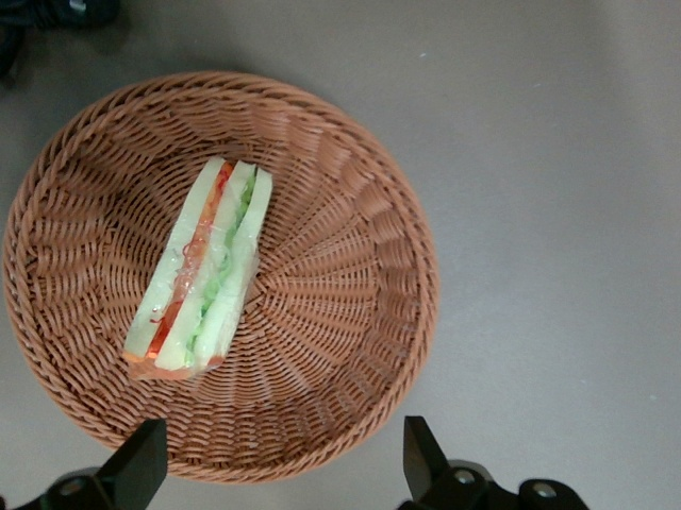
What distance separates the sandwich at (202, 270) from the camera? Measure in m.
0.25 m
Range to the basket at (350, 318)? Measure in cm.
34 cm
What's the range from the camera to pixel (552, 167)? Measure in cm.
33 cm
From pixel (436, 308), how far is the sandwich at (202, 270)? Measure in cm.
16 cm
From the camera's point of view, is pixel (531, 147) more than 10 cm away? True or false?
true
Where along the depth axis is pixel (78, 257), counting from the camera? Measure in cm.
30 cm
